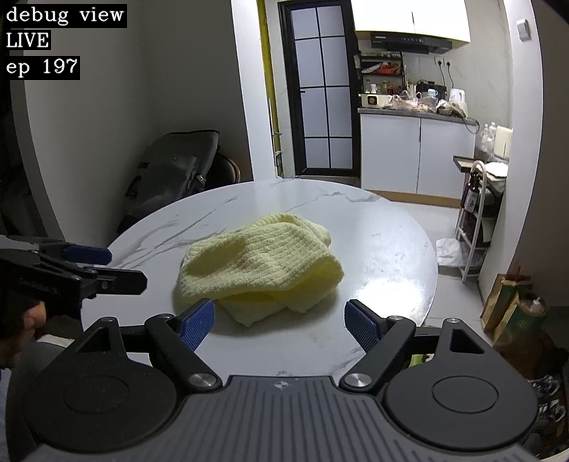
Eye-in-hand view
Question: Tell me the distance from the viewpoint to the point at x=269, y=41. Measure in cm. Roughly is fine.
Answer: 208

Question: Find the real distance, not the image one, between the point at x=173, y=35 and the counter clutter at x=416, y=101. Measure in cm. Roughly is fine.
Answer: 177

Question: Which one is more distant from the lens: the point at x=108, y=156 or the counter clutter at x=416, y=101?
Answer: counter clutter at x=416, y=101

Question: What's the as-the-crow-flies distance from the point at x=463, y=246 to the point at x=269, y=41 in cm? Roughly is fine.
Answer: 247

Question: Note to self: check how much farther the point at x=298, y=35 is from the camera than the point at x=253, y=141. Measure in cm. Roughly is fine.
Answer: 99

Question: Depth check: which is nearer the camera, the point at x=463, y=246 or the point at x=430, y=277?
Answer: point at x=430, y=277

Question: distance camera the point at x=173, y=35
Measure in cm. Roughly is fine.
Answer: 79

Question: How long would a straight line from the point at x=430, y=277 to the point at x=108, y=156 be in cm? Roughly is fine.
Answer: 110

